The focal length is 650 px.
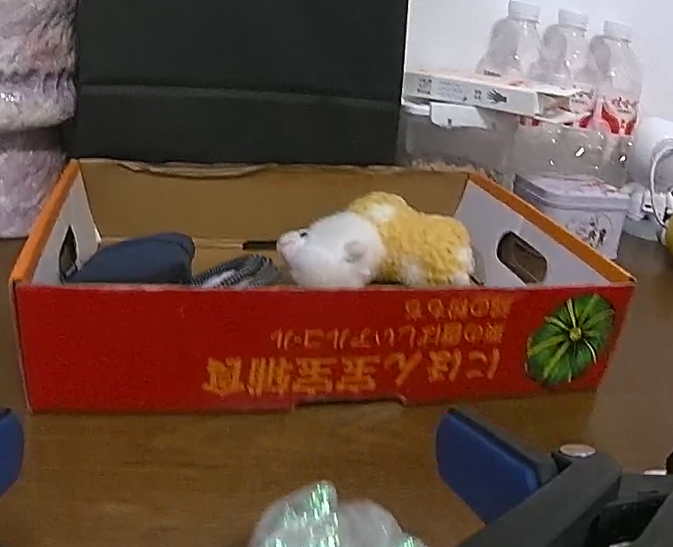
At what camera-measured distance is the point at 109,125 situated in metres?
0.46

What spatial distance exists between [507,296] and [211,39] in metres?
0.29

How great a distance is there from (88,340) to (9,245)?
0.823ft

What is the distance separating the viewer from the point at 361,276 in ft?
1.41

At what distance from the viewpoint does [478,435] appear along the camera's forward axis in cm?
12.6

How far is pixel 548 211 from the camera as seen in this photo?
55.7 cm

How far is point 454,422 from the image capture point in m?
0.14

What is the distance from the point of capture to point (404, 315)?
0.31 metres

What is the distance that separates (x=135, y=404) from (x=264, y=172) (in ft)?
0.81

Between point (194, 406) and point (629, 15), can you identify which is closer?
point (194, 406)

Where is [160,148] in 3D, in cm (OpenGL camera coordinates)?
(-13.4, 9.6, -47.8)

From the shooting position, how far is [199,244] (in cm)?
50.0

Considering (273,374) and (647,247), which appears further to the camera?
(647,247)

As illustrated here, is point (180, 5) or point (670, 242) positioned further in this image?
point (670, 242)

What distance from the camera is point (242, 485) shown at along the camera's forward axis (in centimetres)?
26.7

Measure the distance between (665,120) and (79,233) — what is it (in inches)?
24.42

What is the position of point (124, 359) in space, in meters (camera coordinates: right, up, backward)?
(-0.095, -0.039, -0.281)

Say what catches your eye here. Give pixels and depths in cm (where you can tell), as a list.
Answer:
- dark blue pouch (139, 259): 33.7 cm
- crumpled iridescent wrapper (321, 543): 17.4 cm
- white-and-yellow plush toy (378, 250): 44.0 cm
- coiled cable (239, 272)
- red cardboard box (321, 344): 30.3 cm
